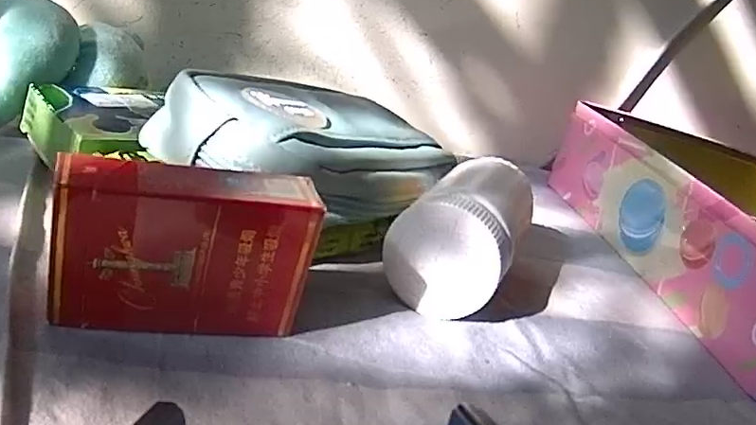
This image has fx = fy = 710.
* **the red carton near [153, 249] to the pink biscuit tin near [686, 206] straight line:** 11.8 inches
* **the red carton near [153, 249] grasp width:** 2.3 inches
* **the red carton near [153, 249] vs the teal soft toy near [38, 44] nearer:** The red carton
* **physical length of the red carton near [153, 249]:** 3.4 inches
